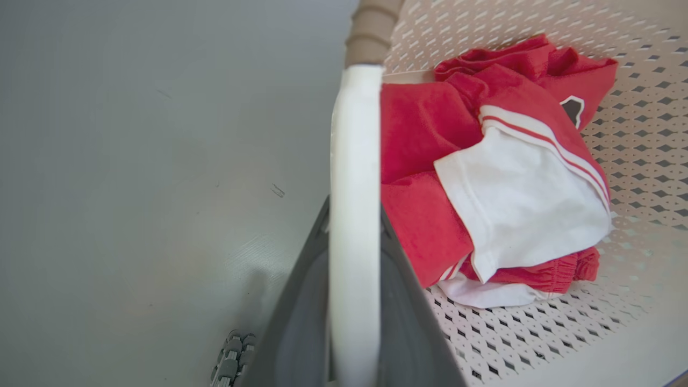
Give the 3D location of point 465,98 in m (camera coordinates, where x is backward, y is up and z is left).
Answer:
(-0.163, 0.054, -0.077)

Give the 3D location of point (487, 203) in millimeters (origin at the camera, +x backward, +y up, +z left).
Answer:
(-162, -12, -90)

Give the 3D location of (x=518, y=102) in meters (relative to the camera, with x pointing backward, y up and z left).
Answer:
(-0.156, 0.049, -0.106)

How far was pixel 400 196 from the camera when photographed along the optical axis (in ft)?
0.505

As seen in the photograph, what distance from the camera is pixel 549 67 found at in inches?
7.34

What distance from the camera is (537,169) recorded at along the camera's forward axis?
15.9cm

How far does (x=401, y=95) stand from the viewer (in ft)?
0.543

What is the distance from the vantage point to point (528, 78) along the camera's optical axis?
17.4 centimetres

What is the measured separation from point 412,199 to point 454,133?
49mm

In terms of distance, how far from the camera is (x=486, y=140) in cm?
14.6

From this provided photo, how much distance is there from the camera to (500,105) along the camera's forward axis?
0.505 ft

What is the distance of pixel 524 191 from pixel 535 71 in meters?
0.083

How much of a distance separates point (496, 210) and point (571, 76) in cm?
11.8

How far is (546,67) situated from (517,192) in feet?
0.320

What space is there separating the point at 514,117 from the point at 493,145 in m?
0.023

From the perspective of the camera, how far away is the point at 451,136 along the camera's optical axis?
6.32 inches

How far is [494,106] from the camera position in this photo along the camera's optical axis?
15.4 cm
